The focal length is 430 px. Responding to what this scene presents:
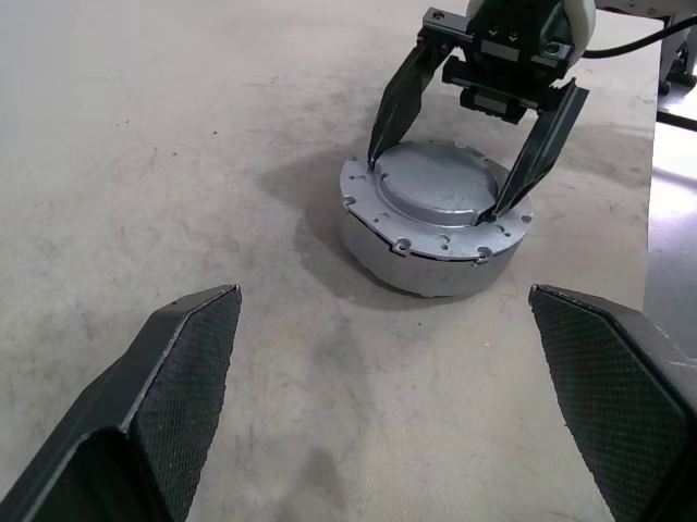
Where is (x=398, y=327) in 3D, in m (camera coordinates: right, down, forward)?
(0.021, 0.029, 0.192)

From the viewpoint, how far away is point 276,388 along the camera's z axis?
170 mm

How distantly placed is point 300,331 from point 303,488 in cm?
6.4

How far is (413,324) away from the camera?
194 millimetres

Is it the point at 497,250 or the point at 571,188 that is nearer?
the point at 497,250

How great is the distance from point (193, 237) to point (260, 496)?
0.421 ft

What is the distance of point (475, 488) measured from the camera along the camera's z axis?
15.0 cm

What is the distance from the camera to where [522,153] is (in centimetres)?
18.9

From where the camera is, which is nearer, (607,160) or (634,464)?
(634,464)

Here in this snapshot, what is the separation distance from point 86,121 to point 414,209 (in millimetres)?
234

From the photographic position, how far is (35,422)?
0.154 meters

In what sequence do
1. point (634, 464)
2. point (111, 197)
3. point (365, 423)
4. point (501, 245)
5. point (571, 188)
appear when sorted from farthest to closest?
point (571, 188)
point (111, 197)
point (501, 245)
point (365, 423)
point (634, 464)

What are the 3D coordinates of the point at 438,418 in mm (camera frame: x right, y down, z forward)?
(34, 61, 167)

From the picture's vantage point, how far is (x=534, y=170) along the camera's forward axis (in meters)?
0.183

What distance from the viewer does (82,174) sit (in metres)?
0.246

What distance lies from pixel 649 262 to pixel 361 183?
0.165 m

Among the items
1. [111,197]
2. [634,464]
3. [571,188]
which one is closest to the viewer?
[634,464]

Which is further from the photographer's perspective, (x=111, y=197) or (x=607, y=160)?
(x=607, y=160)

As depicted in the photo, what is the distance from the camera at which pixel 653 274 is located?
22.6 cm

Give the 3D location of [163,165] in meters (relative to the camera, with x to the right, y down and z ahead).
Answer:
(-0.111, -0.057, 0.254)

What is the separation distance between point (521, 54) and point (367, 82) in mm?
170

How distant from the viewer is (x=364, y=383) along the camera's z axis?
174 millimetres

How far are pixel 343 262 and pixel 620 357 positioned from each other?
0.153 m
